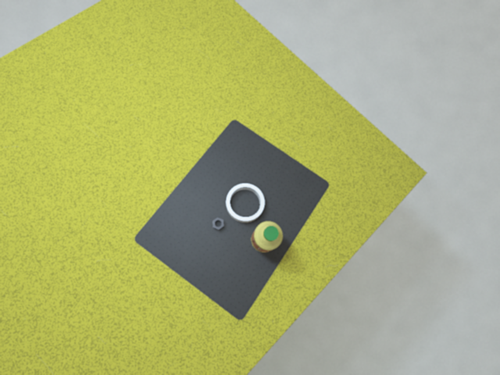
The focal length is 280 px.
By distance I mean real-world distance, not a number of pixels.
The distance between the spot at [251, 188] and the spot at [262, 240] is 15.7 cm.
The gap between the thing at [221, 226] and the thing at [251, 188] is 2.2 cm.
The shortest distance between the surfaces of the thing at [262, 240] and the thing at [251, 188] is 2.2 cm.
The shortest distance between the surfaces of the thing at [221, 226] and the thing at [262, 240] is 7.1 cm.
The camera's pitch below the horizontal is 73°.
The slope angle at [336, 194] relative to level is 0°.
